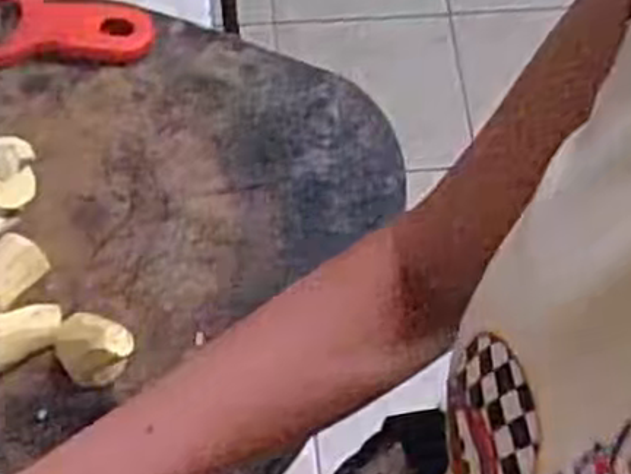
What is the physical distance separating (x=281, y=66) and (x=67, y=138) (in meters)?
0.149

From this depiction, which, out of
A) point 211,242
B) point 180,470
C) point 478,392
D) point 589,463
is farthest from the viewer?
point 211,242

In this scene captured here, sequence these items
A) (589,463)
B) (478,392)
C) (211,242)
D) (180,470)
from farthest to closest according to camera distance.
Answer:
(211,242)
(180,470)
(478,392)
(589,463)

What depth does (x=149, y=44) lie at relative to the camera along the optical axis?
0.687 meters

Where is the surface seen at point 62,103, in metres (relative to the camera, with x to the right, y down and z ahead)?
(-0.166, -0.087, 0.676)

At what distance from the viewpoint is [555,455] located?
26.2cm

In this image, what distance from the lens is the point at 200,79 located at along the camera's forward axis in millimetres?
683

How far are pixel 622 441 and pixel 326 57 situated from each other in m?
1.518

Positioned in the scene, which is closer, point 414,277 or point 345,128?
point 414,277

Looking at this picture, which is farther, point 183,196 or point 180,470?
point 183,196

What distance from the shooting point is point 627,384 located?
0.250m

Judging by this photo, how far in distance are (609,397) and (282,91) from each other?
462mm

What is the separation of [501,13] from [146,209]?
124.5cm

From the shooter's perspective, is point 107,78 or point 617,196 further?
point 107,78

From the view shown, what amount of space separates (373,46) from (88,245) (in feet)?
3.883

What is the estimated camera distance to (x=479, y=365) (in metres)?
0.293

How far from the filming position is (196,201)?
649 millimetres

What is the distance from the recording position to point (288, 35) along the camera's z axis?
67.61 inches

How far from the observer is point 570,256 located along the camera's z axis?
10.52 inches

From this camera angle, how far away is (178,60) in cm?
68.4

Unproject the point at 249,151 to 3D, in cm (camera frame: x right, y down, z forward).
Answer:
(-4.3, -5.5, 66.7)

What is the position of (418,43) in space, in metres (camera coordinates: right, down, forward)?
(0.168, -0.317, 1.736)

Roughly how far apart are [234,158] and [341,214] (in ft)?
0.256
